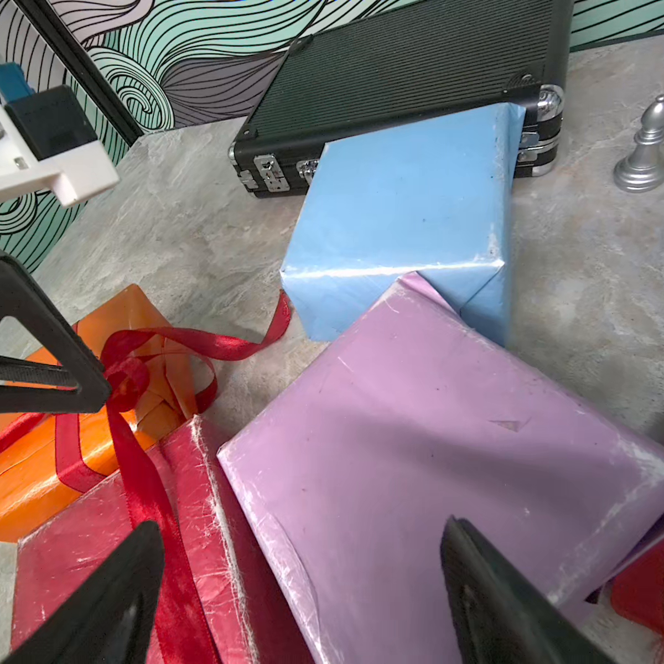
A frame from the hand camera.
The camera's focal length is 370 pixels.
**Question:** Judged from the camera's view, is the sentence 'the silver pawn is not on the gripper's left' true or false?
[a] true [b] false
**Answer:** [a] true

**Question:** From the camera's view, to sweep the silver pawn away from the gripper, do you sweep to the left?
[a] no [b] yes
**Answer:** [a] no

